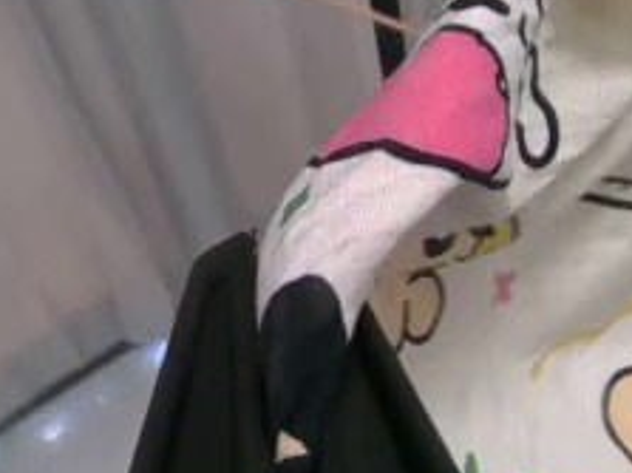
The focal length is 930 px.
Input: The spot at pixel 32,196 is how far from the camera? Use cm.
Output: 123.1 centimeters.
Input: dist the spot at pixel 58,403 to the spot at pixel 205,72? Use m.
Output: 0.606 meters.
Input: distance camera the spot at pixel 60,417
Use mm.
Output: 1450 millimeters.
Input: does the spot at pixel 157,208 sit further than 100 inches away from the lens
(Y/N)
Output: N.
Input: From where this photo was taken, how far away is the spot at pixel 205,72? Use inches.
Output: 48.3 inches.
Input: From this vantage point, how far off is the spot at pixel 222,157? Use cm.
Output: 132.4 centimeters.
